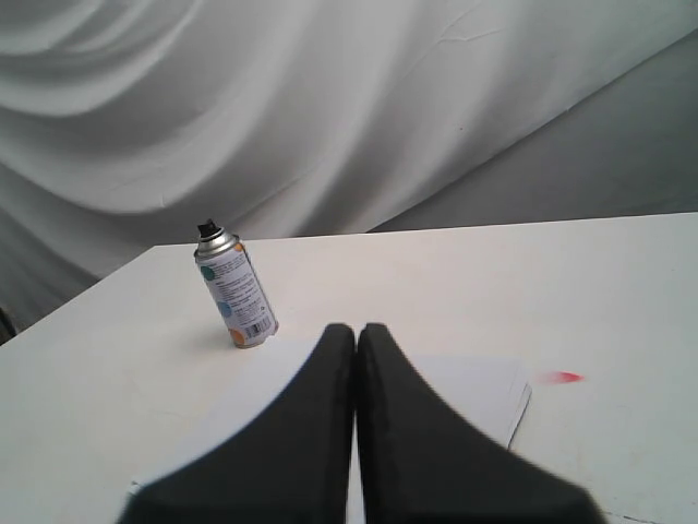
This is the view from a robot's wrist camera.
the can near [237, 292] est. width: 2.3 inches
length of the can near [237, 292]: 6.4 inches
closer: the paper near [479, 392] or the can near [237, 292]: the paper
